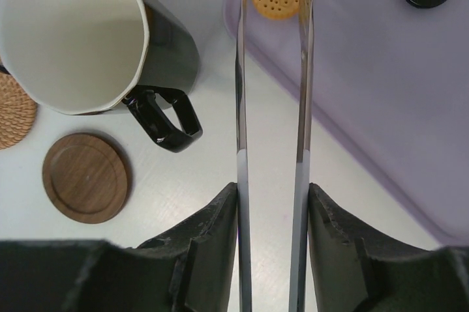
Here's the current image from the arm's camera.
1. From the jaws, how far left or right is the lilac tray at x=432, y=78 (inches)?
5.1 right
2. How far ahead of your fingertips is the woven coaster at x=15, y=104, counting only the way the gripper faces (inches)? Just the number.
4.8
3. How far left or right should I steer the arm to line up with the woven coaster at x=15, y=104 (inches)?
9.6 left
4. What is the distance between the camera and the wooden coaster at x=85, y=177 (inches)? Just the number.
10.5
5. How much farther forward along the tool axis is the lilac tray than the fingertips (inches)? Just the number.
4.5
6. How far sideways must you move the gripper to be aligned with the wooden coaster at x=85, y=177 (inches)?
7.2 left
